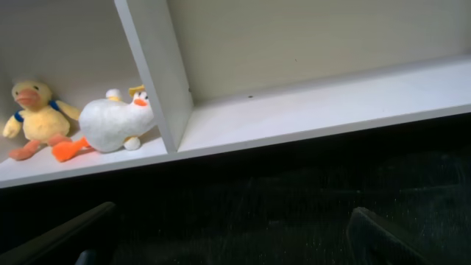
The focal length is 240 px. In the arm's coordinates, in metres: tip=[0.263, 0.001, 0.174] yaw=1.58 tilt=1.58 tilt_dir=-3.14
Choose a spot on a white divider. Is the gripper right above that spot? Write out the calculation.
White divider: at (158, 73)
Spot straight below the gripper: below the picture
Offset right in the picture ≈ -0.096 m
Offset up in the picture ≈ 0.227 m
Picture right, in the arm's axes = (cos(yaw), sin(yaw)) = (cos(1.58), sin(1.58)) = (-0.009, 1.000)
Picture up, in the arm's axes = (-sin(yaw), cos(yaw)) = (-1.000, -0.009)
Move = offset right × picture right + offset up × picture up = -0.096 × (-0.009, 1.000) + 0.227 × (-1.000, -0.009) = (-0.226, -0.098) m
New position = tip + move = (0.263, 0.001) + (-0.226, -0.098) = (0.037, -0.097) m
Length of the move = √((-0.226)² + (-0.098)²) = 0.246 m
Lined up (within 0.02 m)? 0.246 ≥ 0.02, so no
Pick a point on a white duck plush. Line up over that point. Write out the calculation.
White duck plush: at (111, 125)
Spot straight below the gripper: below the picture
Offset right in the picture ≈ -0.176 m
Offset up in the picture ≈ 0.213 m
Picture right, in the arm's axes = (cos(yaw), sin(yaw)) = (cos(1.58), sin(1.58)) = (-0.009, 1.000)
Picture up, in the arm's axes = (-sin(yaw), cos(yaw)) = (-1.000, -0.009)
Move = offset right × picture right + offset up × picture up = -0.176 × (-0.009, 1.000) + 0.213 × (-1.000, -0.009) = (-0.211, -0.178) m
New position = tip + move = (0.263, 0.001) + (-0.211, -0.178) = (0.052, -0.177) m
Length of the move = √((-0.211)² + (-0.178)²) = 0.276 m
Lined up to begin with (within 0.02 m)? 0.276 ≥ 0.02, so no
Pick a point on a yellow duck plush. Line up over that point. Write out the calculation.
Yellow duck plush: at (33, 118)
Spot straight below the gripper: below the picture
Offset right in the picture ≈ -0.343 m
Offset up in the picture ≈ 0.280 m
Picture right, in the arm's axes = (cos(yaw), sin(yaw)) = (cos(1.58), sin(1.58)) = (-0.009, 1.000)
Picture up, in the arm's axes = (-sin(yaw), cos(yaw)) = (-1.000, -0.009)
Move = offset right × picture right + offset up × picture up = -0.343 × (-0.009, 1.000) + 0.280 × (-1.000, -0.009) = (-0.277, -0.346) m
New position = tip + move = (0.263, 0.001) + (-0.277, -0.346) = (-0.014, -0.345) m
Length of the move = √((-0.277)² + (-0.346)²) = 0.443 m
Lined up to begin with (within 0.02 m)? 0.443 ≥ 0.02, so no
